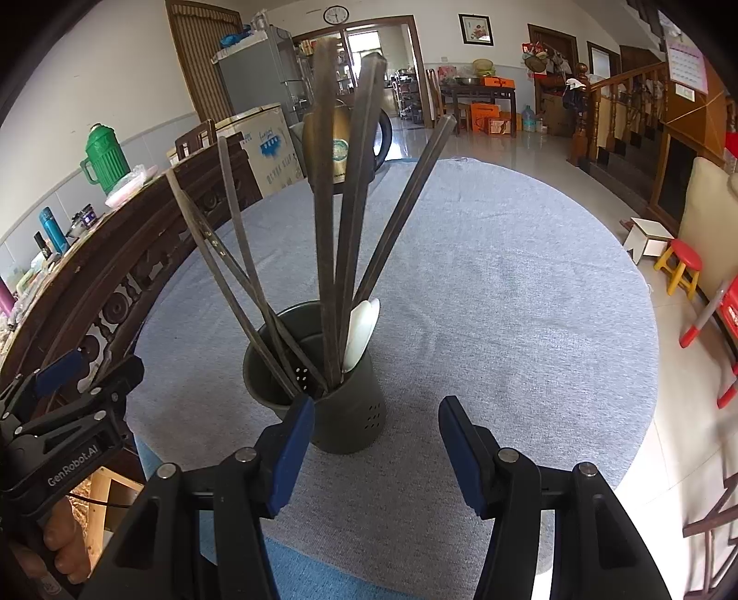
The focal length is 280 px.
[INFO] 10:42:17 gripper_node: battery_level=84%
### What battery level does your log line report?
The log line reports a battery level of 84%.

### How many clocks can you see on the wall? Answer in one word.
One

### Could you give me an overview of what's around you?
I'm in a home with a tiled floor, facing a table covered by a grey-blue cloth, with a dark holder of long sticks and a white utensil standing on it. A carved wooden piece with assorted items on top is to the left, and a wooden staircase and small stools are to the right. In the background there's a grey fridge, a wall clock, a framed picture and a doorway into another room.

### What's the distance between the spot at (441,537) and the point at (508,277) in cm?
29.1 cm

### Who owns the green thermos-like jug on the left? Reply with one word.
Unknown

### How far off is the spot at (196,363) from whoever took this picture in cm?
32.2 cm

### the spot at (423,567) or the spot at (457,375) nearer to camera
The spot at (423,567)

